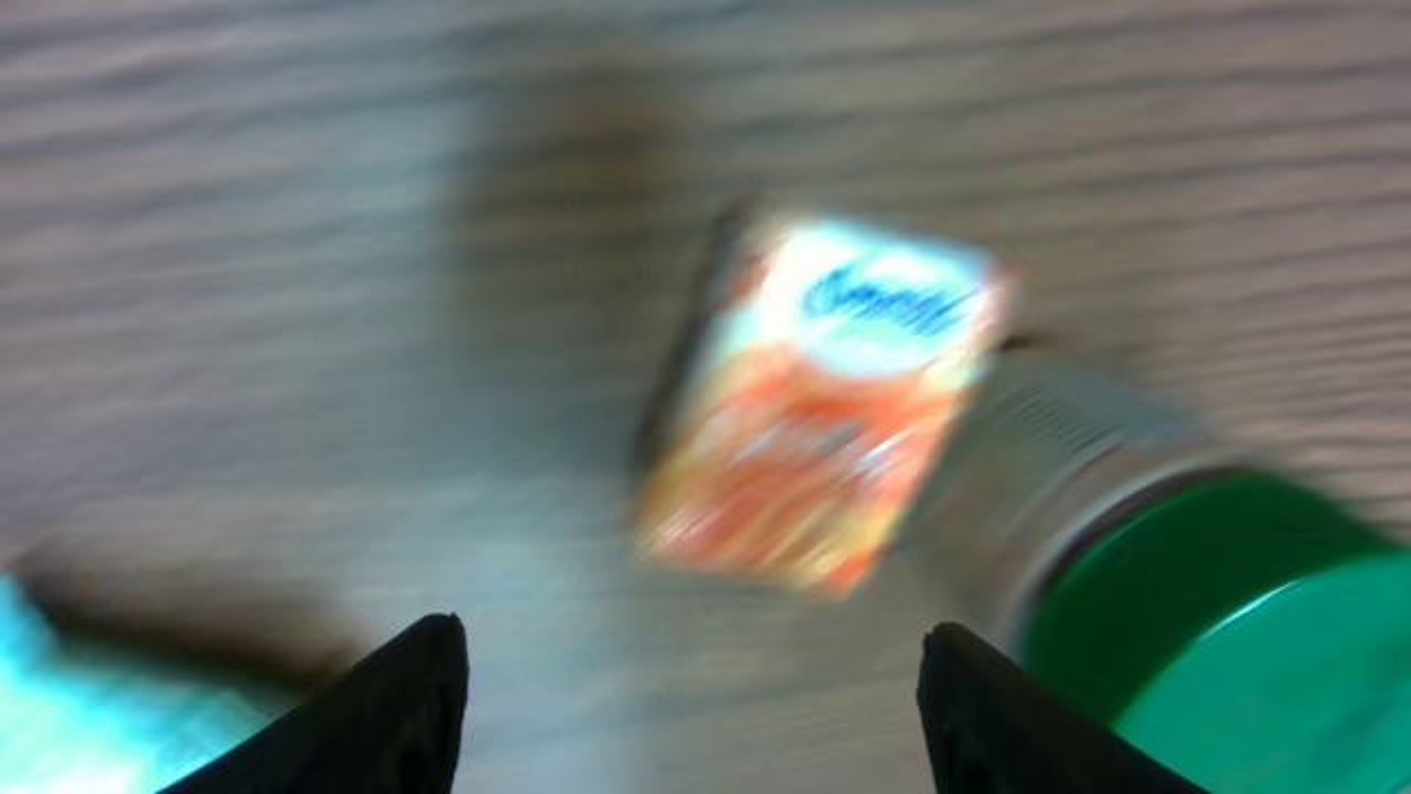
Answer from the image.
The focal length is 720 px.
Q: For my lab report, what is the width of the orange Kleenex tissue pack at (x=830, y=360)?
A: 2.2 inches.
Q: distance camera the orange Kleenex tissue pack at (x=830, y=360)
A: 5.2 inches.
